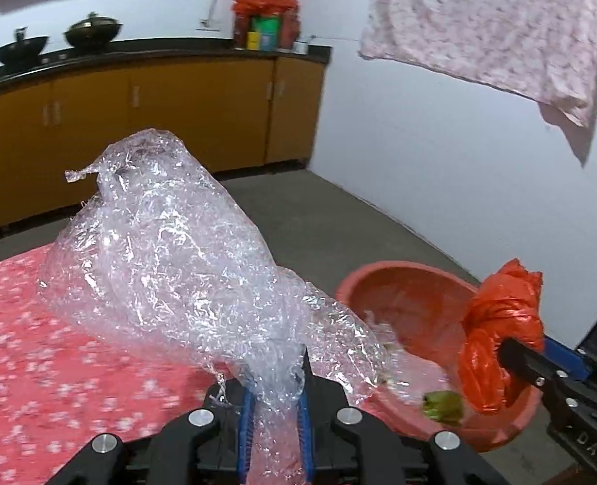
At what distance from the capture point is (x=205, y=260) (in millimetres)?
108

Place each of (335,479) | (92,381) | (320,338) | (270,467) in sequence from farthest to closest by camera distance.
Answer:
(92,381) > (320,338) > (270,467) > (335,479)

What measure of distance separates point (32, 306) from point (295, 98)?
182.2 cm

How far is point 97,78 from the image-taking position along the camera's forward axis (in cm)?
108.4

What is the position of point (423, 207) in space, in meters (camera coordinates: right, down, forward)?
(0.638, -0.191, 1.543)

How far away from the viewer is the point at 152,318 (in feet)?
0.303

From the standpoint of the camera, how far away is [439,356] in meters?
0.455

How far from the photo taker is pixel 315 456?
0.062 m

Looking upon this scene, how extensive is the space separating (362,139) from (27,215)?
1843 mm

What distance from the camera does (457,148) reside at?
1309 mm

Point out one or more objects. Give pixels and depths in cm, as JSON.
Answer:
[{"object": "green crumpled scrap", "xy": [443, 400], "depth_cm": 28.6}]

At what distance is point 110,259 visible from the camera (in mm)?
97

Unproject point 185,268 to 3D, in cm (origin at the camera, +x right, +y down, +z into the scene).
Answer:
(-3.8, 0.8, 10.3)

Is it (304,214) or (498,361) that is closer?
(498,361)

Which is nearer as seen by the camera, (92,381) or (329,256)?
(92,381)

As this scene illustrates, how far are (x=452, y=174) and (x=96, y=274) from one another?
154.0 centimetres

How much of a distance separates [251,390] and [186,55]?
1.630m

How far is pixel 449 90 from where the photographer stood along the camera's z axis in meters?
1.247
